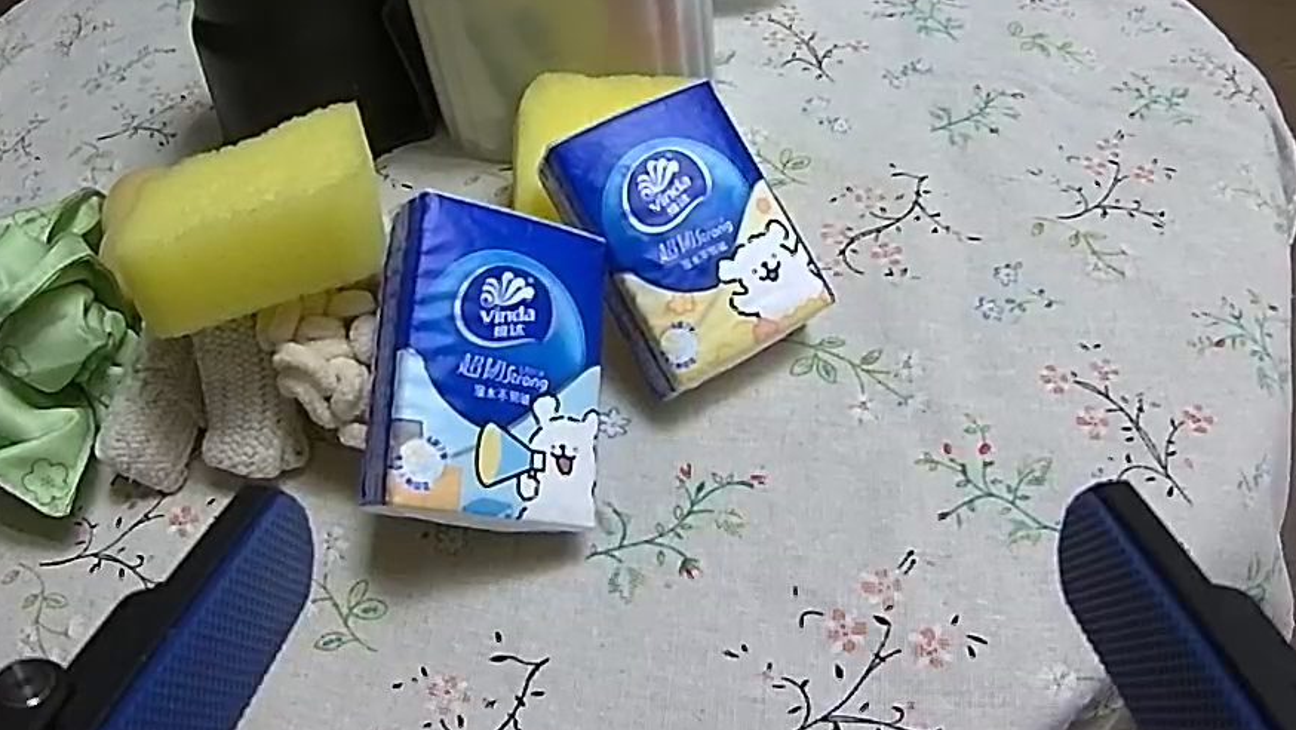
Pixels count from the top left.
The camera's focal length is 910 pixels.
Prompt: Tell me the width of the blue Vinda tissue pack located at [494, 303] in the real world. [inches] Digits only.
Response: 2.0

Prompt: Checking: how far is the blue Vinda tissue pack located at [494, 303] from my camera right now? [inches] Digits only.
Response: 7.9

